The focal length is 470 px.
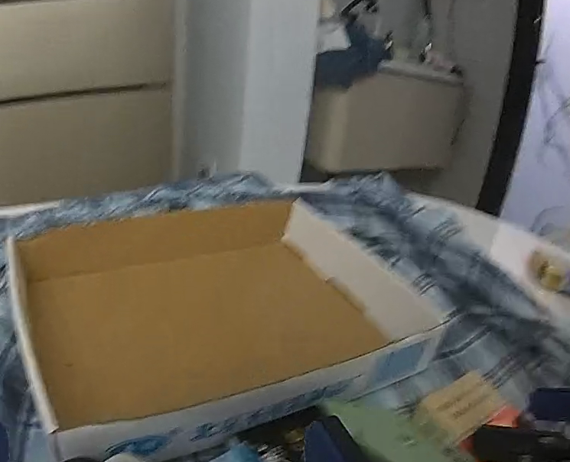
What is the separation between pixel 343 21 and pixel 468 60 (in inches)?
24.31

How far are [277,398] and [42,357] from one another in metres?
0.143

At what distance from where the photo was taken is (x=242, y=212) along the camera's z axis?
390mm

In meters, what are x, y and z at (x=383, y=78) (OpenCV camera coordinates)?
(0.369, -0.536, 1.586)

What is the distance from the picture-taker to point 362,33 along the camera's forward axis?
4.931ft

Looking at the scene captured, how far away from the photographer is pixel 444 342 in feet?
1.111

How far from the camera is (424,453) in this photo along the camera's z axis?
21.2 centimetres

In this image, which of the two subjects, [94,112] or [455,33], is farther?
[455,33]

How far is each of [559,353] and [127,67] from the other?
1.078 meters

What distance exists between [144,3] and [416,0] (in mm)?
1589

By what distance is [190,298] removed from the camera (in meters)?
0.328

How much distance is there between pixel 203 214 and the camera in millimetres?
370

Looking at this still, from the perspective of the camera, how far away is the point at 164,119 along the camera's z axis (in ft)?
3.880

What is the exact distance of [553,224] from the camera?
184.7 cm

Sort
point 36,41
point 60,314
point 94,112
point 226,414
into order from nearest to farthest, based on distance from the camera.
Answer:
point 226,414 < point 60,314 < point 36,41 < point 94,112

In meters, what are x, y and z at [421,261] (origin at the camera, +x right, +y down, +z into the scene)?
(0.123, 0.024, 0.406)

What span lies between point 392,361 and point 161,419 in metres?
0.145

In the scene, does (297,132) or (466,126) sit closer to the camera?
(297,132)

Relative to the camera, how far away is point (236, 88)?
55.48 inches

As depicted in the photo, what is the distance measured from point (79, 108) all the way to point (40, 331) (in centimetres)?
92.5

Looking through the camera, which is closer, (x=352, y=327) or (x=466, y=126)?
(x=352, y=327)

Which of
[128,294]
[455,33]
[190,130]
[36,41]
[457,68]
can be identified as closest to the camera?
[128,294]

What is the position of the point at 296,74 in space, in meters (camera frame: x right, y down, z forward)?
(0.056, -0.490, 1.431)
